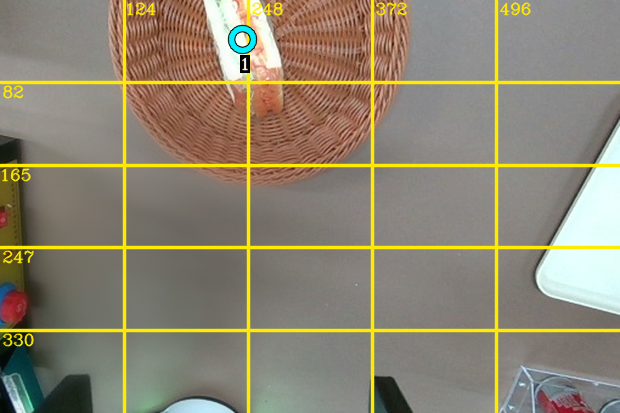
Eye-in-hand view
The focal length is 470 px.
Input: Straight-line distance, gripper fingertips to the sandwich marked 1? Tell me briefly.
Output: Distance from the claw tips to the sandwich marked 1 is estimated at 330 millimetres.
